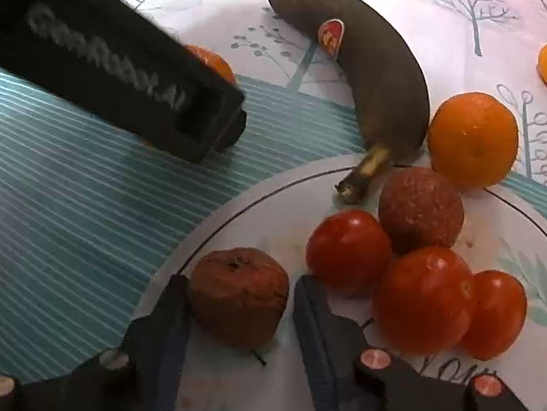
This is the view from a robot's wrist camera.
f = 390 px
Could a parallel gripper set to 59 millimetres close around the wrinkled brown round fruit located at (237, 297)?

Yes

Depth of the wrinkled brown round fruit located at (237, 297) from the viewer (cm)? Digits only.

10.3

